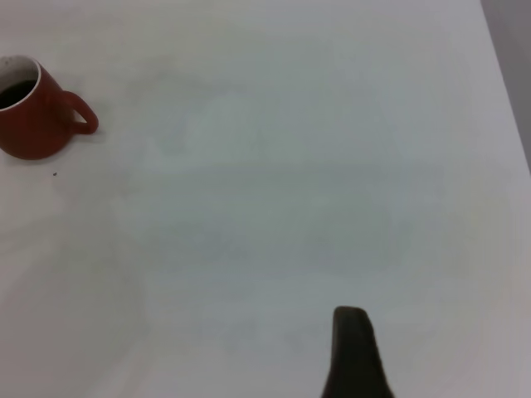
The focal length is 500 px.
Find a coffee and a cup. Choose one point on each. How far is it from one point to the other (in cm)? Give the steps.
Coffee: at (15, 93), depth ~ 56.5 cm
Cup: at (39, 124), depth ~ 53.8 cm
Offset across the image ~ 5.5 cm
Depth offset = 56.5 - 53.8 = 2.7 cm
Straight-line distance = sqrt(offset across the image**2 + depth offset**2) = sqrt(5.5**2 + 2.7**2) = 6.1 cm
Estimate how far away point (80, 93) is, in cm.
61.9
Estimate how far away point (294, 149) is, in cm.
56.9
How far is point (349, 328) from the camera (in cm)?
11.3
